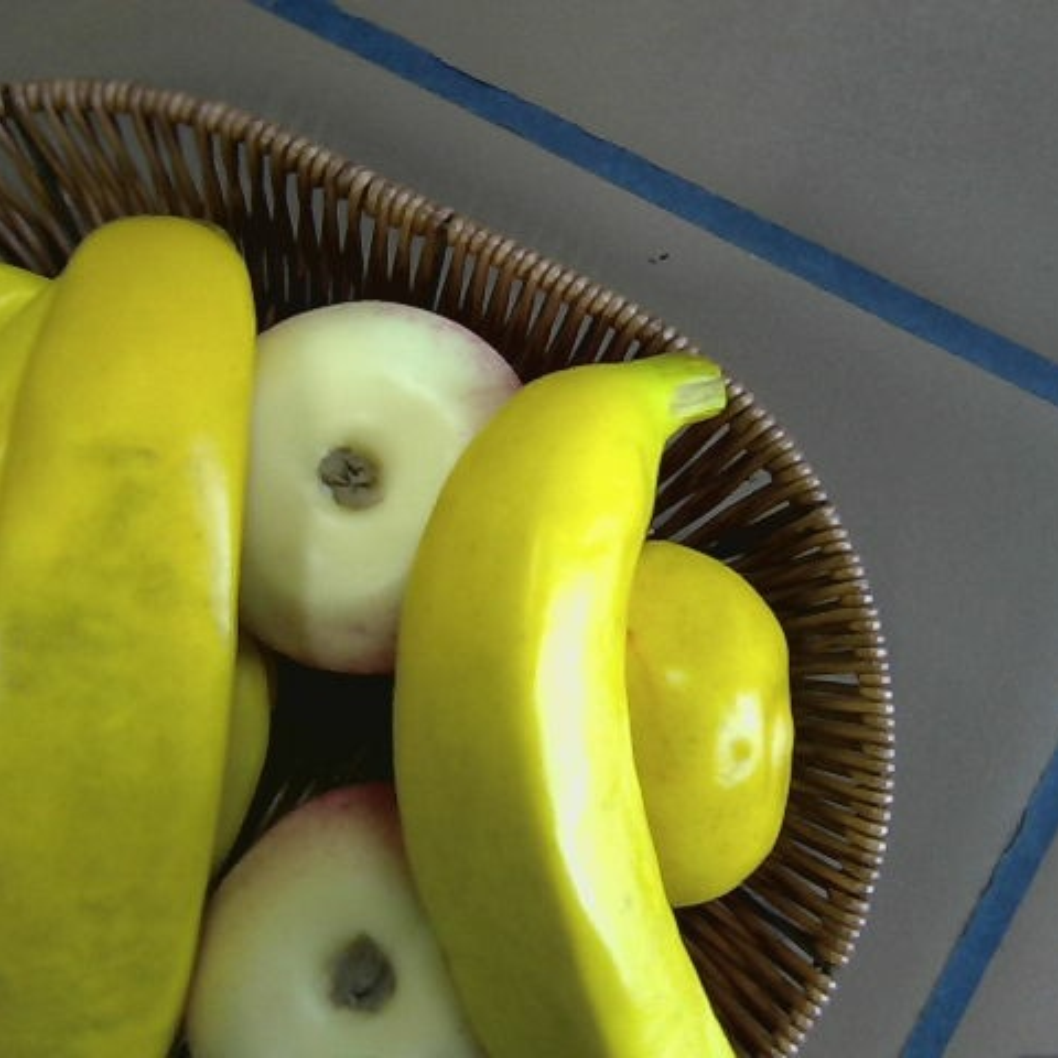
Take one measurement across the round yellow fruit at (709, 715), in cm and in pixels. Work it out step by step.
True size ≈ 6.9 cm
Endpoints: (699, 553), (722, 894)
Apparent size = √((722 − 699)² + (894 − 553)²) = 342 px
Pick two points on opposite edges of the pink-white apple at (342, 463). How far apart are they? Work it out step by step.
True size ≈ 7.6 cm
Endpoints: (264, 640), (412, 306)
Apparent size = √((412 − 264)² + (640 − 306)²) = 365 px
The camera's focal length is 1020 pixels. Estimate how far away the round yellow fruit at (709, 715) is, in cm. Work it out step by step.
Distance from the camera = focal length × true size / apparent size = 1020 × 6.9 / 342 = 20.6 cm
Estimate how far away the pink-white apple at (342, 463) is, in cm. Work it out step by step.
Distance from the camera = focal length × true size / apparent size = 1020 × 7.6 / 365 = 21.2 cm
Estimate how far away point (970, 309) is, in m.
0.27
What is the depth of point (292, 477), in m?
0.20
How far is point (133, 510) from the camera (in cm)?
15.9
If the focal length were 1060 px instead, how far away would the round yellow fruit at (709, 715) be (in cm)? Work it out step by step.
Distance from the camera = focal length × true size / apparent size = 1060 × 6.9 / 342 = 21.4 cm
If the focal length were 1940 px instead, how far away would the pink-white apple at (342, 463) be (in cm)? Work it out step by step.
Distance from the camera = focal length × true size / apparent size = 1940 × 7.6 / 365 = 40.4 cm
